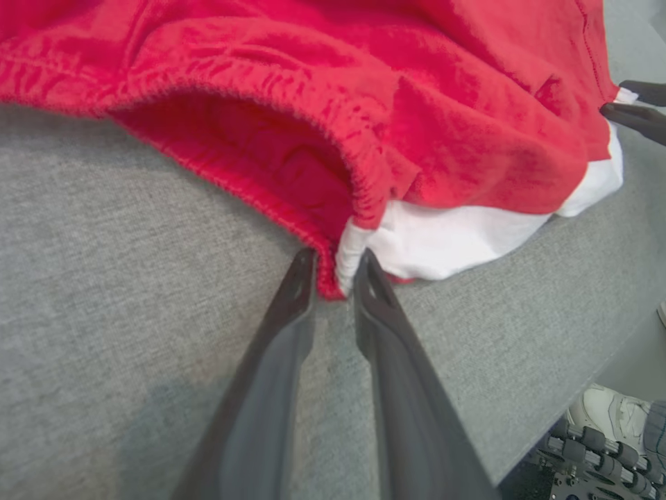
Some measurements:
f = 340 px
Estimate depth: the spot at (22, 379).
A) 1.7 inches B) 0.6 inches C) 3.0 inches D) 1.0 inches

C)

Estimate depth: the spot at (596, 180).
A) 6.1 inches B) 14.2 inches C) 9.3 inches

A)

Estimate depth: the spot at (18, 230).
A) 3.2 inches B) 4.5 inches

A)

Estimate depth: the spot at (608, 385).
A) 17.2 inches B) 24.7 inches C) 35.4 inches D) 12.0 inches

B)

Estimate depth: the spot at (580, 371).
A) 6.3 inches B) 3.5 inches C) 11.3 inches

A)

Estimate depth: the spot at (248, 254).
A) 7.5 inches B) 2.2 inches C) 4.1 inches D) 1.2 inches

C)

